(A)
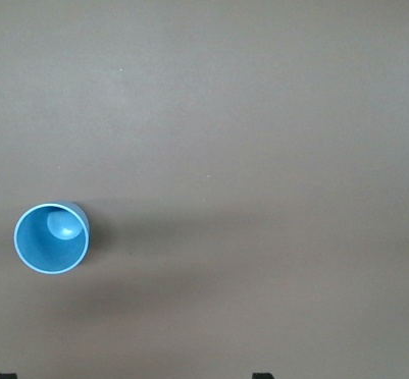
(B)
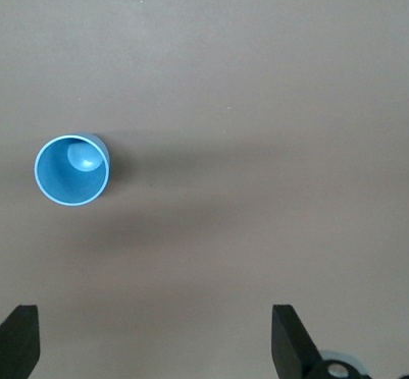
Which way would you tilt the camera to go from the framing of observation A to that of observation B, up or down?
down

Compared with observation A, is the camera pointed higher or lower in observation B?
lower

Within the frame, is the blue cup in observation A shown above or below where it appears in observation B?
below

